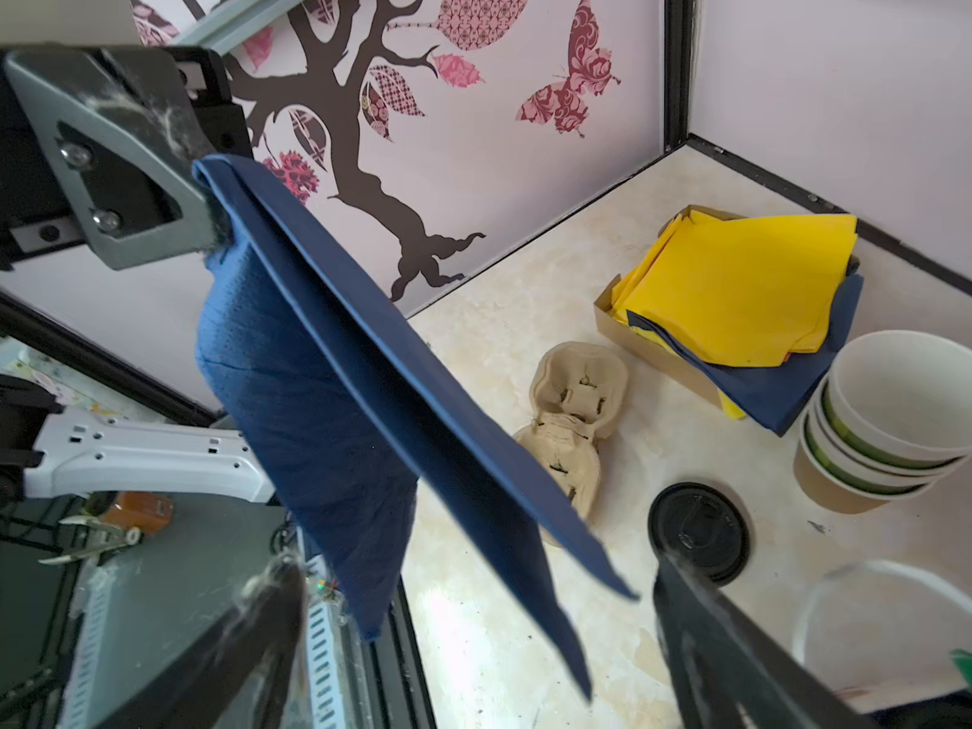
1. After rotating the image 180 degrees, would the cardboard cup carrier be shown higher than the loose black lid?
no
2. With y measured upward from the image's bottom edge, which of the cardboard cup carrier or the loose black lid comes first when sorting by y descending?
the cardboard cup carrier
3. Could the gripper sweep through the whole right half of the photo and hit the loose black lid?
yes
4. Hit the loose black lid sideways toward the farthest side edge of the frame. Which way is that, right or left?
left
